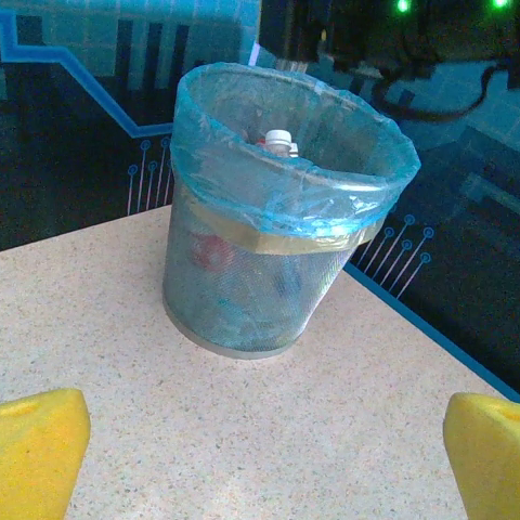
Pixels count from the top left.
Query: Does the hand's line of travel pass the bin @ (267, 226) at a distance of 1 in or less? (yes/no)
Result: No
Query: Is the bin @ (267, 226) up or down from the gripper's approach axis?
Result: Down
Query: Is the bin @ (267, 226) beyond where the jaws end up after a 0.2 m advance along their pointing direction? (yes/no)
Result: Yes
